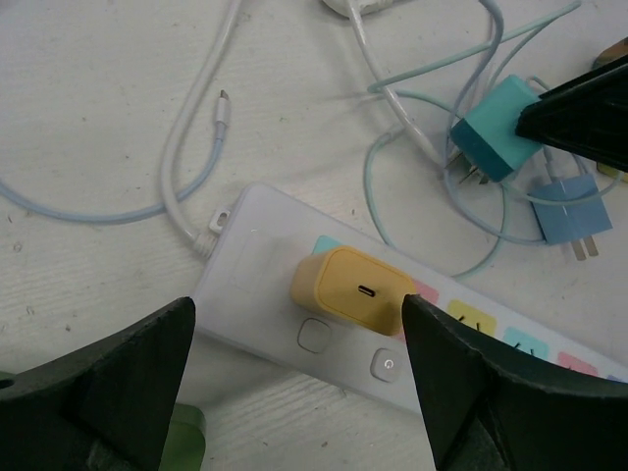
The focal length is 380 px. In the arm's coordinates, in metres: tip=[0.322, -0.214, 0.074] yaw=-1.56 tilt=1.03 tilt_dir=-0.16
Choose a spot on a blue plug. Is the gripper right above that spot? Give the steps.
Blue plug: at (569, 210)
Going straight down, the gripper lands at: (281, 301)
Error right in the picture ≈ 0.198 m
Error up in the picture ≈ 0.062 m
Picture right, in the arm's axes = (cos(yaw), sin(yaw)) = (cos(-1.56), sin(-1.56)) = (0.011, -1.000)
Picture up, in the arm's axes = (-sin(yaw), cos(yaw)) = (1.000, 0.011)
Move = error right * picture right + error up * picture up = 0.198 * (0.011, -1.000) + 0.062 * (1.000, 0.011) = (0.064, -0.197) m
Target = tip + move = (0.322, -0.214) + (0.064, -0.197) = (0.386, -0.411) m
Distance to move = sqrt(0.064^2 + (-0.197)^2) = 0.207 m
Lined up (within 0.02 m)? 0.207 >= 0.02, so no
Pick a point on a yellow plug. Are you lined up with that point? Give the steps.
Yellow plug: at (352, 287)
Going straight down, the gripper lands at: (281, 301)
Error right in the picture ≈ 0.021 m
Error up in the picture ≈ 0.006 m
Picture right, in the arm's axes = (cos(yaw), sin(yaw)) = (cos(-1.56), sin(-1.56)) = (0.011, -1.000)
Picture up, in the arm's axes = (-sin(yaw), cos(yaw)) = (1.000, 0.011)
Move = error right * picture right + error up * picture up = 0.021 * (0.011, -1.000) + 0.006 * (1.000, 0.011) = (0.006, -0.021) m
Target = tip + move = (0.322, -0.214) + (0.006, -0.021) = (0.328, -0.235) m
Distance to move = sqrt(0.006^2 + (-0.021)^2) = 0.022 m
Lined up (within 0.02 m)? 0.022 >= 0.02, so no
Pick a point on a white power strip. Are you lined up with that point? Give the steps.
White power strip: at (256, 245)
Going straight down, the gripper lands at: (281, 301)
Error right in the picture ≈ -0.013 m
Error up in the picture ≈ 0.026 m
Picture right, in the arm's axes = (cos(yaw), sin(yaw)) = (cos(-1.56), sin(-1.56)) = (0.011, -1.000)
Picture up, in the arm's axes = (-sin(yaw), cos(yaw)) = (1.000, 0.011)
Move = error right * picture right + error up * picture up = -0.013 * (0.011, -1.000) + 0.026 * (1.000, 0.011) = (0.026, 0.013) m
Target = tip + move = (0.322, -0.214) + (0.026, 0.013) = (0.348, -0.201) m
Distance to move = sqrt(0.026^2 + 0.013^2) = 0.029 m
Lined up (within 0.02 m)? 0.029 >= 0.02, so no
